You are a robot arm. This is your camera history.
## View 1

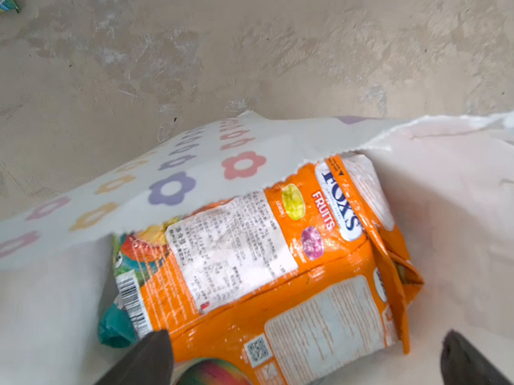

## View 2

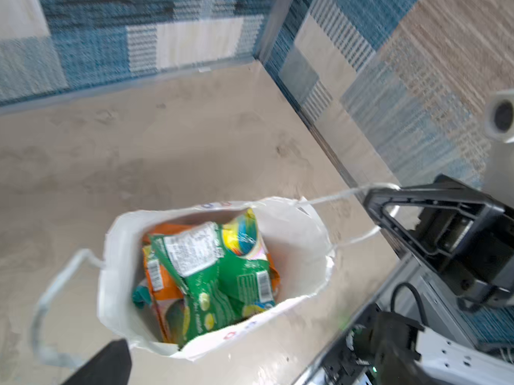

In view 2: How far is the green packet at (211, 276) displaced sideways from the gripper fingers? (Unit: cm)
4.4 to the left
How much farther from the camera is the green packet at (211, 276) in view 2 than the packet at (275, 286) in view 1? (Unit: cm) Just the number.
14.4
